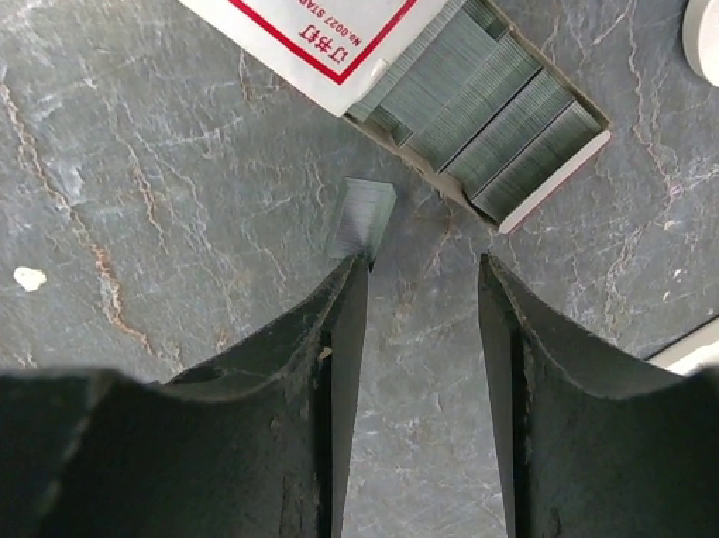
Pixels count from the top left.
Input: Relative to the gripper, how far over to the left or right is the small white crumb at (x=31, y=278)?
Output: 9.2 cm left.
